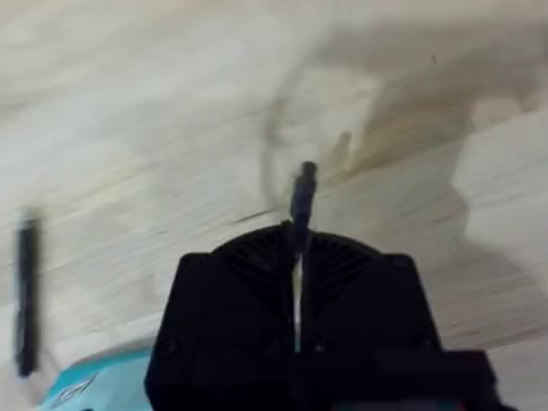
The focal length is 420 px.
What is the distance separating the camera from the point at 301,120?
0.289 meters

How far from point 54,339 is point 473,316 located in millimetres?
339

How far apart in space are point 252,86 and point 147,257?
6.18 inches

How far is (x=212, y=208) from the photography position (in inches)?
12.44

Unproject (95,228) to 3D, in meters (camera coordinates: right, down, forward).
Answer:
(-0.144, 0.019, 0.345)

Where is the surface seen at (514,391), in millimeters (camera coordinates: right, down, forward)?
(164, 127, 280)

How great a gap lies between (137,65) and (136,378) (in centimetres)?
23.1

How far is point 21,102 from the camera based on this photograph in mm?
344

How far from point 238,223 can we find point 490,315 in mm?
187

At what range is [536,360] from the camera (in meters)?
0.273

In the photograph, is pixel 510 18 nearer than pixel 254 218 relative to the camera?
Yes

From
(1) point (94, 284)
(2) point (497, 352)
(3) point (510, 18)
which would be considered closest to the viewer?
(3) point (510, 18)

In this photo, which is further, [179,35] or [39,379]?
[39,379]

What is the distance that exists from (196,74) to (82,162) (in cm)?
11.9

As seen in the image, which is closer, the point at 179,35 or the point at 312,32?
the point at 312,32

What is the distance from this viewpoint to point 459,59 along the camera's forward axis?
25.8 cm

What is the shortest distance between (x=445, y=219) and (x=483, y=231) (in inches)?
0.98

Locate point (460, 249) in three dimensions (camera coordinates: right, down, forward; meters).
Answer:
(0.125, 0.030, 0.276)

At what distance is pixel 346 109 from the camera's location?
11.04 inches

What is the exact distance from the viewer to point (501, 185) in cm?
26.3

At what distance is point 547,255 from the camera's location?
0.862 ft

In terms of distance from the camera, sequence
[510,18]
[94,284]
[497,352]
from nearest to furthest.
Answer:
[510,18]
[497,352]
[94,284]

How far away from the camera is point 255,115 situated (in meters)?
0.297
